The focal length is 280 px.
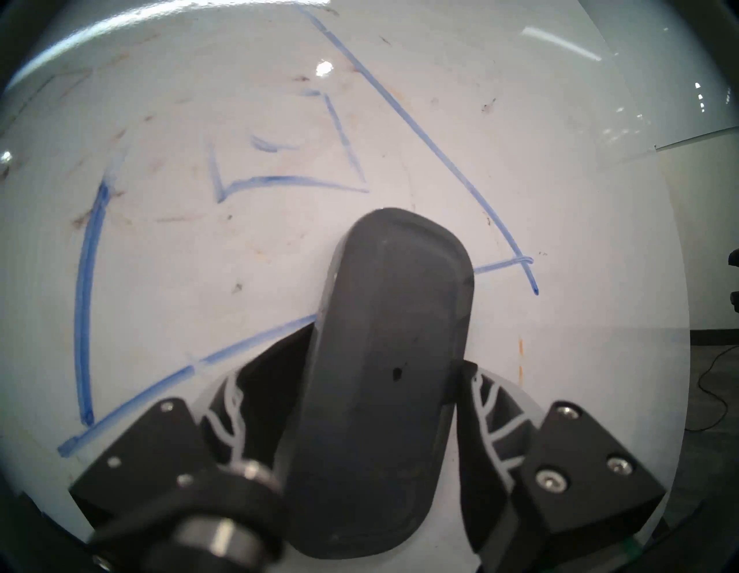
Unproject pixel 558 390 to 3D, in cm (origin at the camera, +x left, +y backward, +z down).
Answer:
(-12.3, -16.6, 6.8)

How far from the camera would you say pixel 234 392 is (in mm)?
77

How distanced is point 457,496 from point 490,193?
0.161 metres

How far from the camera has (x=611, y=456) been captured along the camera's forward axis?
5.3 centimetres

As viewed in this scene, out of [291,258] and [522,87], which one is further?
[522,87]

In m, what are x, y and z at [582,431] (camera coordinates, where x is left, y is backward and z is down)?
(-0.055, -0.062, 0.037)

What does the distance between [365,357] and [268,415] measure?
0.035 m

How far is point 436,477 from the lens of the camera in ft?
0.317

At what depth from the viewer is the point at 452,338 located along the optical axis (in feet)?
0.333

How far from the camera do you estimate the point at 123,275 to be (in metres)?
0.080

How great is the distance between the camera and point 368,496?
0.086m

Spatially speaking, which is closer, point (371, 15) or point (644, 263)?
point (371, 15)

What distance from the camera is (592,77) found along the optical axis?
0.249 metres

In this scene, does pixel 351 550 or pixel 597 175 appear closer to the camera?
pixel 351 550

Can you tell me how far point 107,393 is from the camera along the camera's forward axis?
7.4 cm

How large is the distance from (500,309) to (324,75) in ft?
0.468

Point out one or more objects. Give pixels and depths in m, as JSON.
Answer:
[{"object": "small square", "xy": [279, 179], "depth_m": 0.104}]
